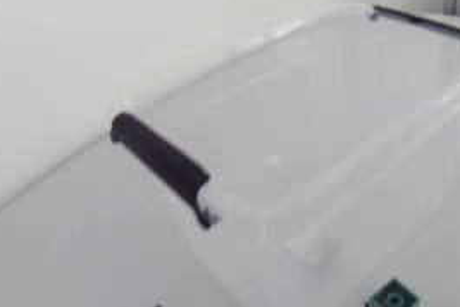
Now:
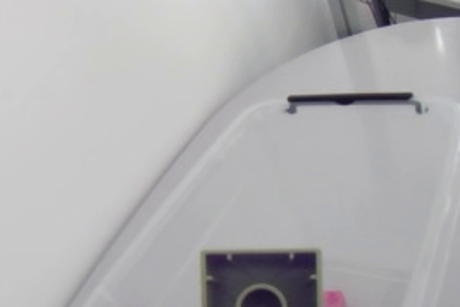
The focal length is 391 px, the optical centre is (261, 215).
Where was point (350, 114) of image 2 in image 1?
[415, 33]
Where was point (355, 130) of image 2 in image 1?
[415, 48]
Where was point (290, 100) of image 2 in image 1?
[374, 8]
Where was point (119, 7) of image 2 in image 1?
out of view
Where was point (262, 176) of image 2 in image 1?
[330, 60]
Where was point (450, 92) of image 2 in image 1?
out of view
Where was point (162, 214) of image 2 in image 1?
[244, 43]
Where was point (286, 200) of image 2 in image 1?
[342, 91]
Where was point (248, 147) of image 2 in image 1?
[328, 32]
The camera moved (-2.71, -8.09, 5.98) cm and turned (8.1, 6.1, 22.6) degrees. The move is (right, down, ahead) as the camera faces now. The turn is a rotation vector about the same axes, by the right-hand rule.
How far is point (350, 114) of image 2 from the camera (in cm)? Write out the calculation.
Match in image 1: (415, 33)
Lens distortion: too large to triangulate
Estimated depth ≈ 29.4 cm
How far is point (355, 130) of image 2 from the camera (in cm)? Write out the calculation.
Match in image 1: (415, 48)
Lens distortion: too large to triangulate
Estimated depth ≈ 30.1 cm
